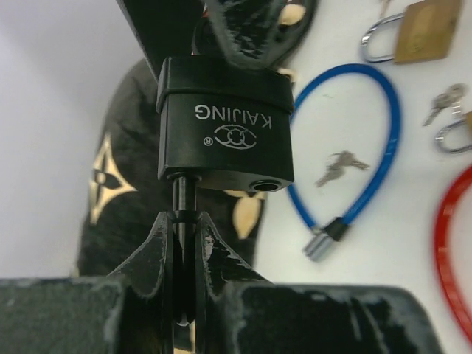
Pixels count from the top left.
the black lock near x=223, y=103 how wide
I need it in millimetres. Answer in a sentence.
The breadth of the black lock near x=223, y=103 is about 50 millimetres.
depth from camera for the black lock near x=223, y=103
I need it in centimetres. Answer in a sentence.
Looking through the camera, the black lock near x=223, y=103 is about 11.9 centimetres away.
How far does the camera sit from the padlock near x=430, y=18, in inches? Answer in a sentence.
In this image, the depth of the padlock near x=430, y=18 is roughly 12.9 inches.
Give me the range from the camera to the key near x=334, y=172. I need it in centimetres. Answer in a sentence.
The camera sees the key near x=334, y=172 at a depth of 40.4 centimetres.
